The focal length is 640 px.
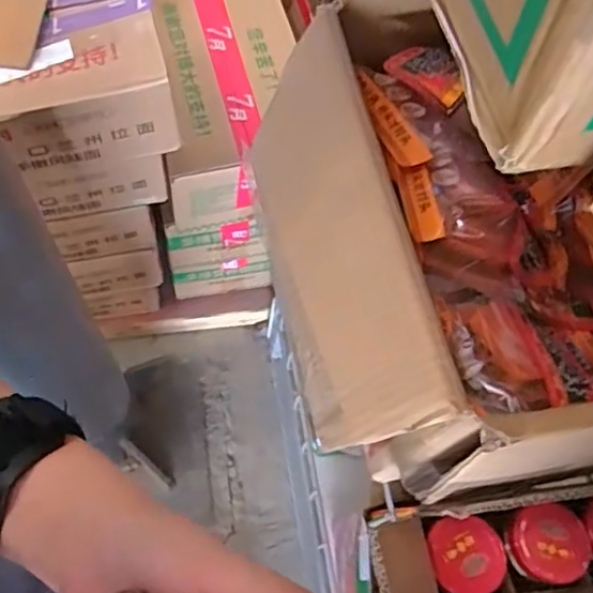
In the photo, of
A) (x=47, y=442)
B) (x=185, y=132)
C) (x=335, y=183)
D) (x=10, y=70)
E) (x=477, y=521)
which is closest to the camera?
(x=47, y=442)

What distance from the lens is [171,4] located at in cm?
96.7

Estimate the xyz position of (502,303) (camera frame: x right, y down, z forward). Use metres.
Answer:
(0.141, 0.005, 0.463)

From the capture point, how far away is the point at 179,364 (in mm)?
1307

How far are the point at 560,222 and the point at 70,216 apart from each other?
642 millimetres

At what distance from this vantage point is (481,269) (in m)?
0.472

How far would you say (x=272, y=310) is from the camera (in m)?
1.299

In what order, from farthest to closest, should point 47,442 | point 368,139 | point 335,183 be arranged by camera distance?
point 335,183 → point 368,139 → point 47,442

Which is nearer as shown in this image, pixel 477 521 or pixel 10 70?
pixel 477 521

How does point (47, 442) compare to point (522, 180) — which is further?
point (522, 180)

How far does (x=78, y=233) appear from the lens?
92.6 centimetres

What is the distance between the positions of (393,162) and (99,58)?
366 millimetres

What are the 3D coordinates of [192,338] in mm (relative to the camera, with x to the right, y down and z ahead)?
(-226, 90, 1344)

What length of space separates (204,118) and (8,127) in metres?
0.317

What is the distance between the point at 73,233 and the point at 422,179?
61.9 cm

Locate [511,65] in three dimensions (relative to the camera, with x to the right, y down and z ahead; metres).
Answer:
(0.068, -0.075, 0.217)

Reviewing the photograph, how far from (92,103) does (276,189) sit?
0.789ft

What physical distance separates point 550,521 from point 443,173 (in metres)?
0.312

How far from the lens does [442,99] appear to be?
49.2cm

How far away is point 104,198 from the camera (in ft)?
2.832

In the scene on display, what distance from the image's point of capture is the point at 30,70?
65.1cm

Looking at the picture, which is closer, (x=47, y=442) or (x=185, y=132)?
(x=47, y=442)

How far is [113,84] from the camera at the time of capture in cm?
64.6
